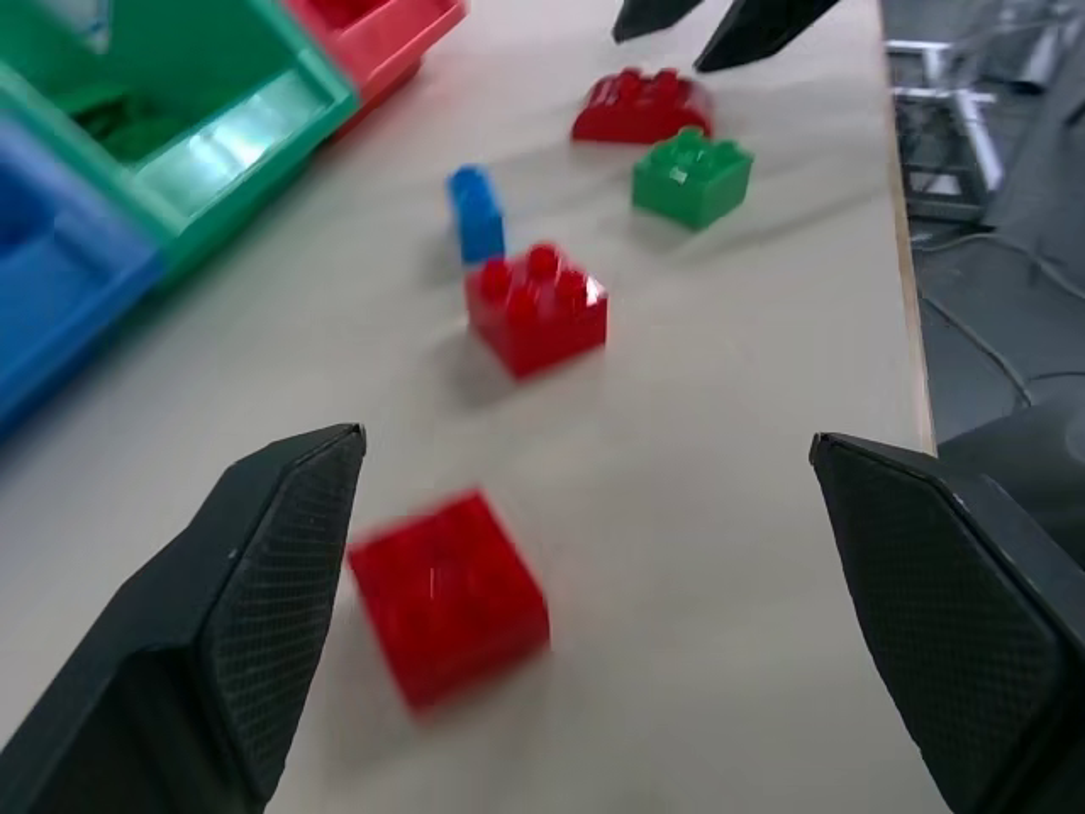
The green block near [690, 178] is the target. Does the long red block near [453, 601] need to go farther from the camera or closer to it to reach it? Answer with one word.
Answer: farther
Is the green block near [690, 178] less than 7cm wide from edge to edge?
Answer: yes
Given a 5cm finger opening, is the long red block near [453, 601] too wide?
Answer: no
